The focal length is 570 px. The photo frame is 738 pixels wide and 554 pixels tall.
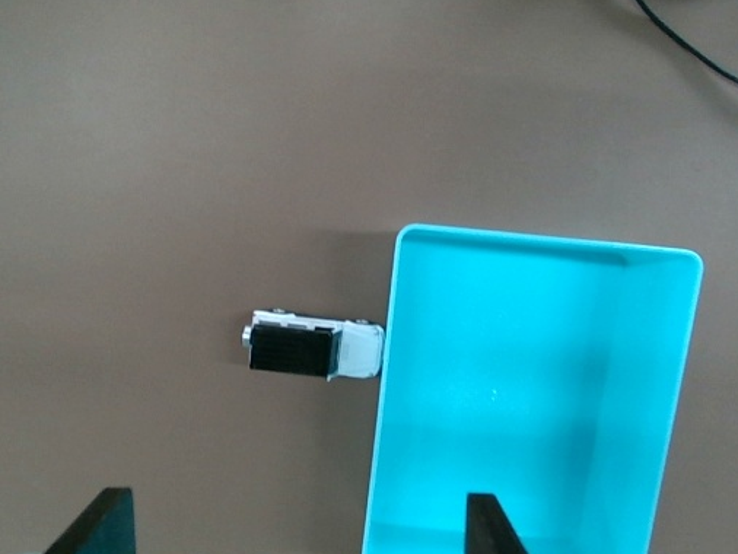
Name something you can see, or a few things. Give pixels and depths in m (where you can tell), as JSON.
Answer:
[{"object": "white jeep toy", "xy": [308, 350], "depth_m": 0.497}, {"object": "empty cyan bin", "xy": [379, 441]}]

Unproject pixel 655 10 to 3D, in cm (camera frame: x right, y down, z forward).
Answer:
(25.8, -24.0, 52.6)

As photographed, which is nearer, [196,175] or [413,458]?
[196,175]

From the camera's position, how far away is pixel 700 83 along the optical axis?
1.758ft

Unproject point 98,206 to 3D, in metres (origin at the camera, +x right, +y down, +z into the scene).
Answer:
(-0.256, -0.067, 0.523)

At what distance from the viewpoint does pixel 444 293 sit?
0.547m

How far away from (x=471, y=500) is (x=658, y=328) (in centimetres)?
41.7

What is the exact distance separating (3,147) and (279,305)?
0.297 meters

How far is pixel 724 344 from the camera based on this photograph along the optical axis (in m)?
0.566

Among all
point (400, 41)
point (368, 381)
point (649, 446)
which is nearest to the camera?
point (649, 446)

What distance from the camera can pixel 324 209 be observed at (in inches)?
21.00

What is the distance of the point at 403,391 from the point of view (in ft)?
1.831

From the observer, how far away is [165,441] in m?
0.553

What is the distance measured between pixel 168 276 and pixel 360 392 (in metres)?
0.219

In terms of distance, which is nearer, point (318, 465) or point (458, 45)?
point (458, 45)

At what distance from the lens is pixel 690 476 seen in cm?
58.1

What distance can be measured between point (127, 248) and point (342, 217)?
20.7cm

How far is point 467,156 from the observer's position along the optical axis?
1.751 feet
